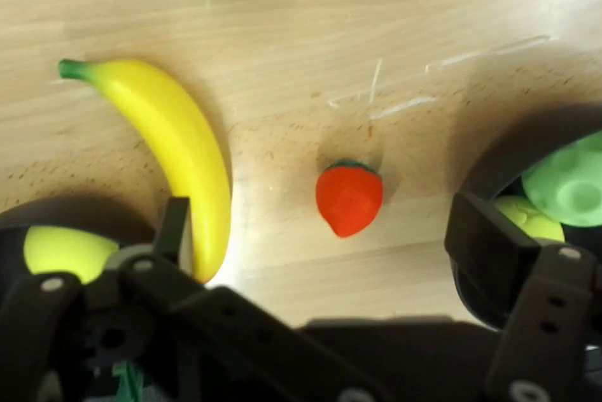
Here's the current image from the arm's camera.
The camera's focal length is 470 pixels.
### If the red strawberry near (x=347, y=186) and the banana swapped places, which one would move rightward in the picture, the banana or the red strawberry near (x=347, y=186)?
the banana

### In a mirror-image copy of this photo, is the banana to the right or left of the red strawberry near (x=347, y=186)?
right

